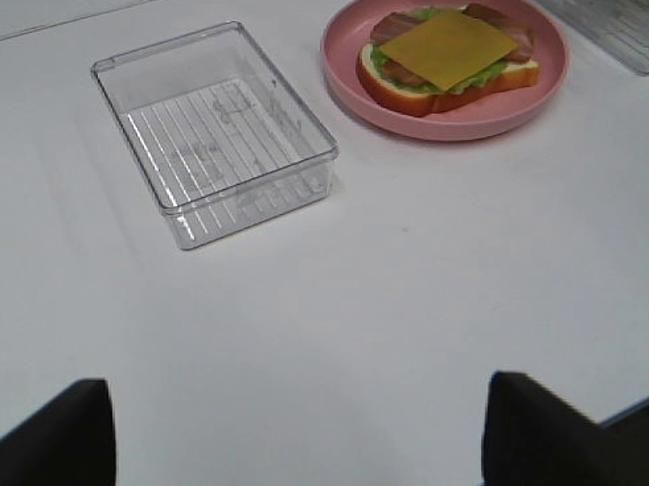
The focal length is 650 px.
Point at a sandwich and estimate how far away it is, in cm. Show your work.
Pixel: (432, 60)
Opposite edges: (357, 73), (533, 40)
Apparent size = √((533 - 357)² + (73 - 40)²) = 179 px
Physical size ≈ 15.5 cm
Distance from the camera = focal length × physical size / apparent size = 650 × 15.5 / 179 = 56.3 cm
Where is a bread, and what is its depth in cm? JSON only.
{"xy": [517, 74], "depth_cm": 55.1}
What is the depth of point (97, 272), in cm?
45.7
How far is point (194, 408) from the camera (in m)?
0.387
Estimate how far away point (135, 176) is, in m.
0.518
